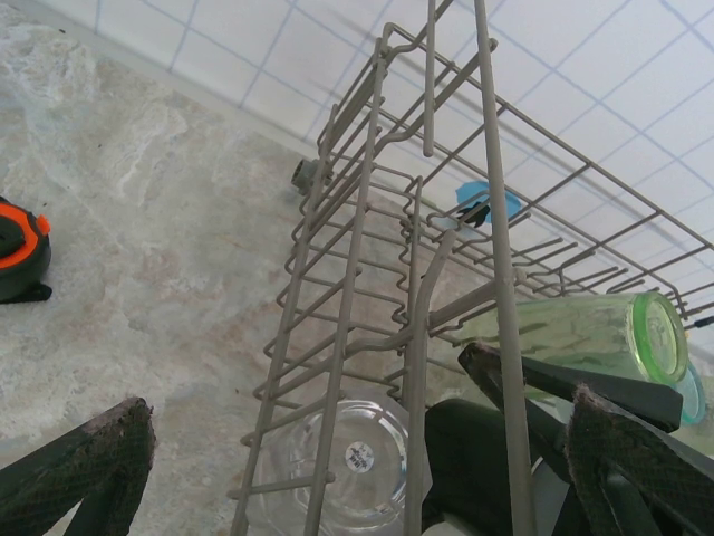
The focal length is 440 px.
<question>which one closer to camera, the point at (x=480, y=251) or the point at (x=497, y=85)?</question>
<answer>the point at (x=497, y=85)</answer>
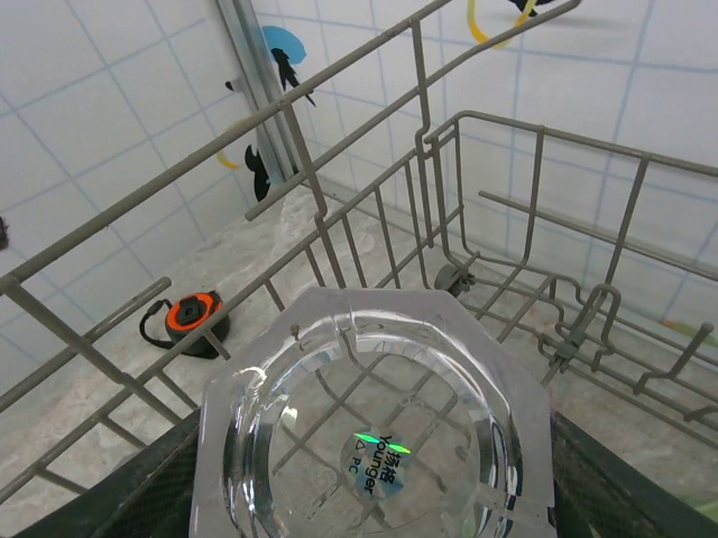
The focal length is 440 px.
<question>which one closer to camera, the point at (x=387, y=189) or the point at (x=64, y=371)?</question>
<answer>the point at (x=64, y=371)</answer>
